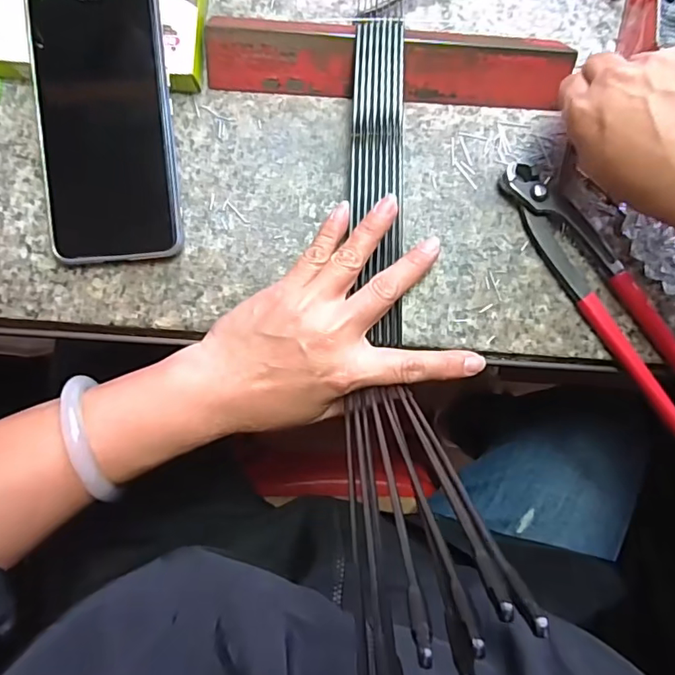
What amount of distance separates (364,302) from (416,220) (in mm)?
77

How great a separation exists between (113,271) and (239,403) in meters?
0.114

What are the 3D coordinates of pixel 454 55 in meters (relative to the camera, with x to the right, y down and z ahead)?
(0.073, -0.177, 0.315)

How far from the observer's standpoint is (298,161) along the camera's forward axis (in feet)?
1.066

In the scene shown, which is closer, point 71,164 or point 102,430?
point 102,430

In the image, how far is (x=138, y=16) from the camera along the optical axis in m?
0.288

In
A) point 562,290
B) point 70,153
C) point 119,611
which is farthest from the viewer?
point 562,290

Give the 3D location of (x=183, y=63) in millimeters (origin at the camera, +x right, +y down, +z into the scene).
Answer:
(-92, -165, 304)

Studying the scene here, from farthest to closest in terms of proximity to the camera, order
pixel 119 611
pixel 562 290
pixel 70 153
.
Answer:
pixel 562 290
pixel 70 153
pixel 119 611

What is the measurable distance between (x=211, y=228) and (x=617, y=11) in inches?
12.52

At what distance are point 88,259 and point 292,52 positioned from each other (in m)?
0.177

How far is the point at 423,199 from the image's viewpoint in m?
0.327

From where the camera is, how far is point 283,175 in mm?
323

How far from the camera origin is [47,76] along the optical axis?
29.2 centimetres

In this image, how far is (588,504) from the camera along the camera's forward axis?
45.5 cm

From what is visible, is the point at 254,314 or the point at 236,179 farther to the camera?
the point at 236,179

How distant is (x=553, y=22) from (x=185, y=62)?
0.248 meters

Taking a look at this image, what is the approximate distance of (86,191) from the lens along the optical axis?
0.297m

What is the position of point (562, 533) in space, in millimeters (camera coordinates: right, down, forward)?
(193, 167, 449)

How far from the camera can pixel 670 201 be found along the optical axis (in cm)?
25.0

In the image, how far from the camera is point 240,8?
33.0cm

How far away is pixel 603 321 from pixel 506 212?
9.1 cm
